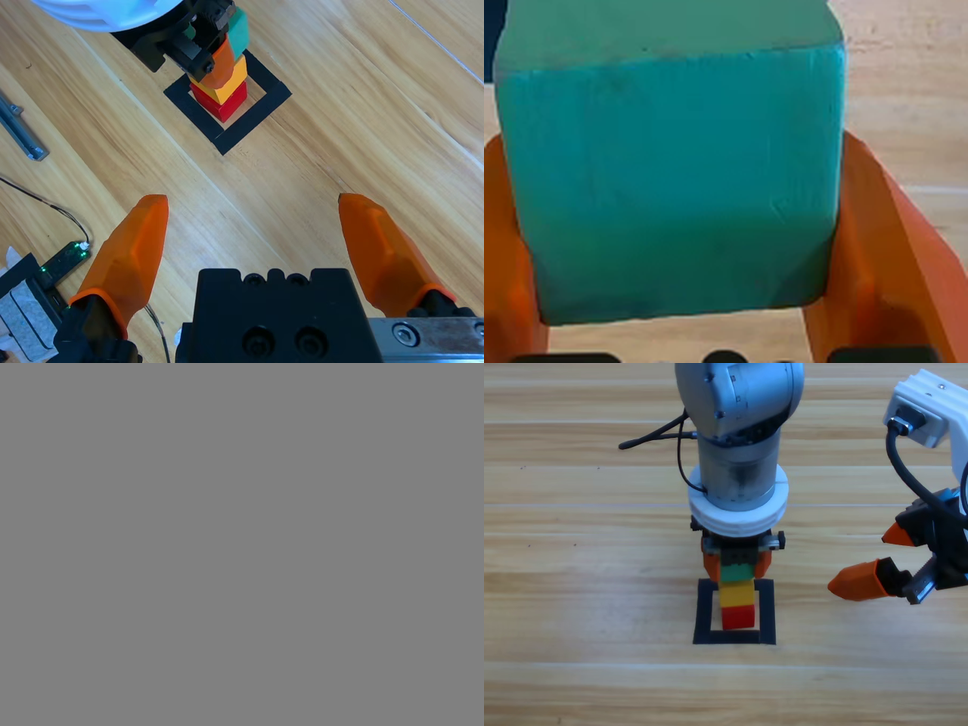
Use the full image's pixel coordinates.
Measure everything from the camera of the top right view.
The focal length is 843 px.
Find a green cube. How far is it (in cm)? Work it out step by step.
Pixel: (672, 127)
Edge pixels: (503, 138), (843, 110)
Span in pixels = sqrt((843 - 503)^2 + (138 - 110)^2) = 341 px
Physical span: about 4.1 cm
Depth = focal length * physical span / span in pixels = 843 * 4.1 / 341 = 10.1 cm
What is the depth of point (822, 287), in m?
0.12
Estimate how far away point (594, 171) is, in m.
0.10
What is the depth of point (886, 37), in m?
0.23
